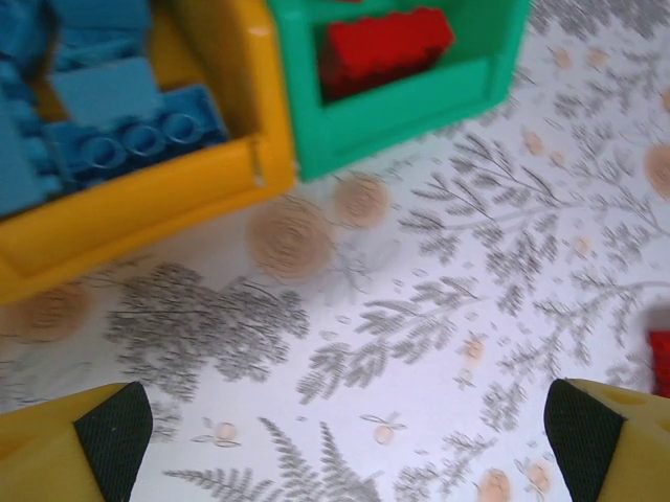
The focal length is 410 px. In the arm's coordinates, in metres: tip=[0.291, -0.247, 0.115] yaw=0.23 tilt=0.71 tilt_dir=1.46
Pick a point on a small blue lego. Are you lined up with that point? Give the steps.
Small blue lego: at (26, 26)
Spot straight below the gripper: (286, 371)
Offset right in the image ≈ -0.109 m
Offset up in the image ≈ 0.139 m
Image right, in the arm's axes = (cos(yaw), sin(yaw)) = (cos(0.23), sin(0.23)) = (0.974, 0.228)
Image up, in the arm's axes = (-sin(yaw), cos(yaw)) = (-0.228, 0.974)
Move = offset right × image right + offset up × image up = -0.109 × (0.974, 0.228) + 0.139 × (-0.228, 0.974) = (-0.138, 0.111) m
New position = tip + move = (0.291, -0.247) + (-0.138, 0.111) = (0.153, -0.136) m
Distance to move = √((-0.138)² + 0.111²) = 0.177 m
Lined up (within 0.02 m)? 0.177 ≥ 0.02, so no
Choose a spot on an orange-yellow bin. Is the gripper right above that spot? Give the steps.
Orange-yellow bin: at (215, 42)
Spot straight below the gripper: (286, 371)
Offset right in the image ≈ -0.036 m
Offset up in the image ≈ 0.132 m
Image right, in the arm's axes = (cos(yaw), sin(yaw)) = (cos(0.23), sin(0.23)) = (0.974, 0.228)
Image up, in the arm's axes = (-sin(yaw), cos(yaw)) = (-0.228, 0.974)
Move = offset right × image right + offset up × image up = -0.036 × (0.974, 0.228) + 0.132 × (-0.228, 0.974) = (-0.065, 0.120) m
New position = tip + move = (0.291, -0.247) + (-0.065, 0.120) = (0.226, -0.127) m
Distance to move = √((-0.065)² + 0.120²) = 0.136 m
Lined up (within 0.02 m)? 0.136 ≥ 0.02, so no
